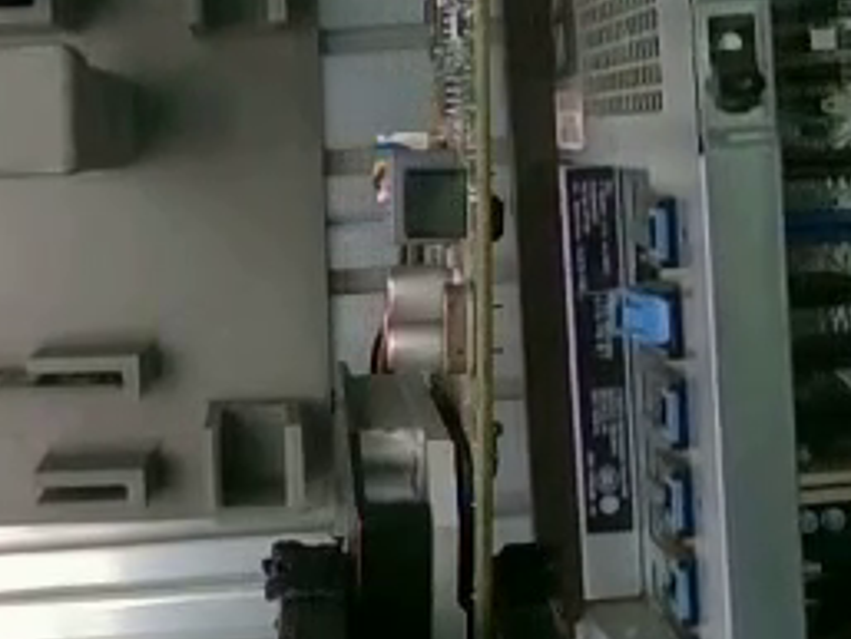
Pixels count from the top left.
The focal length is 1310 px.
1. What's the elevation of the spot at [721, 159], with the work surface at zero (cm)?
About 16.7 cm
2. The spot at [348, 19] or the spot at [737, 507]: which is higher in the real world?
The spot at [737, 507]
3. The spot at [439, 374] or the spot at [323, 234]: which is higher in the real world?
The spot at [439, 374]
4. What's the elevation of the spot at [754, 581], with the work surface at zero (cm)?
About 16.8 cm
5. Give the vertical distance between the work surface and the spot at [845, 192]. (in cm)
About 1.7 cm
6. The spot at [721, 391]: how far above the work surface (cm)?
About 16.8 cm
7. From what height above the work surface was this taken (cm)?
About 43.4 cm
